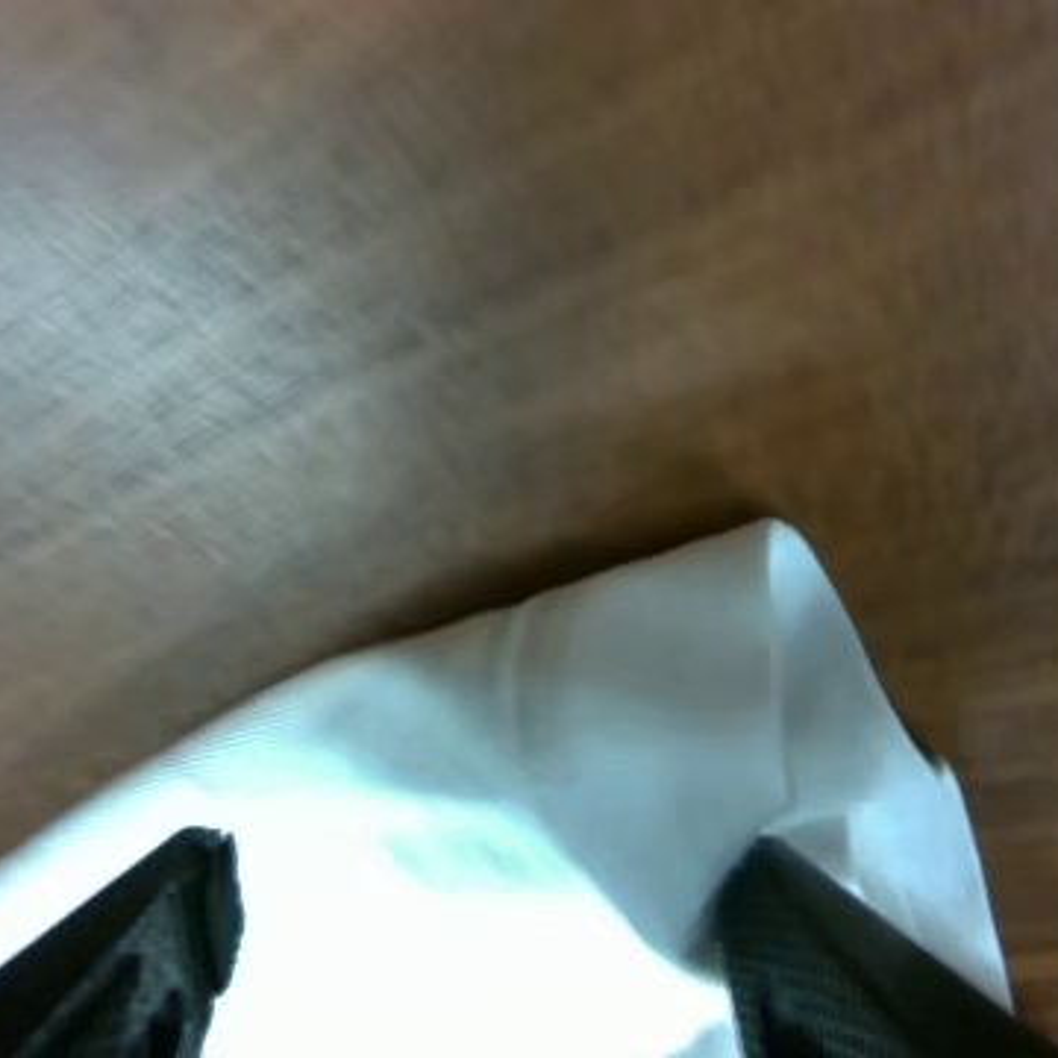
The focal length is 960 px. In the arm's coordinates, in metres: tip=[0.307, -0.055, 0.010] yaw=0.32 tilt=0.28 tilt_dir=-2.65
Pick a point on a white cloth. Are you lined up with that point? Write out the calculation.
White cloth: pixel (498, 792)
Going straight down, the gripper lands at: (496, 823)
Error right in the image: about -0.001 m
Error up in the image: about 0.004 m
Image right, in the arm's axes = (cos(yaw), sin(yaw)) = (cos(0.32), sin(0.32)) = (0.949, 0.315)
Image up, in the arm's axes = (-sin(yaw), cos(yaw)) = (-0.315, 0.949)
Move = error right * image right + error up * image up = -0.001 * (0.949, 0.315) + 0.004 * (-0.315, 0.949) = (-0.002, 0.003) m
Target = tip + move = (0.307, -0.055) + (-0.002, 0.003) = (0.305, -0.052) m
Distance to move = sqrt((-0.002)^2 + 0.003^2) = 0.004 m
Lined up (within 0.02 m)? 0.004 < 0.02, so yes
